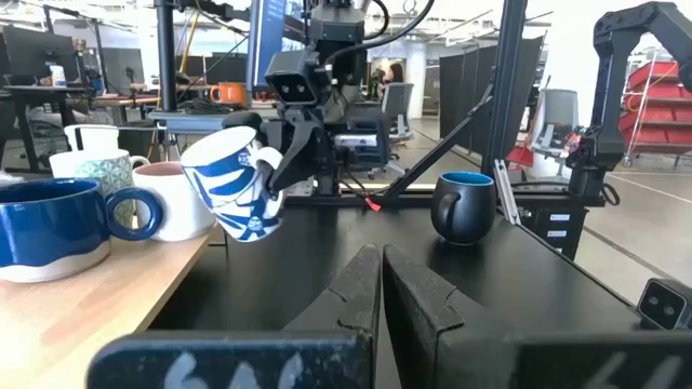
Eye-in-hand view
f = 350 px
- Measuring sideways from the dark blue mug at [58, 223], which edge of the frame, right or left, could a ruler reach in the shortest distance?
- Left.
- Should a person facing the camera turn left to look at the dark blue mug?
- No.
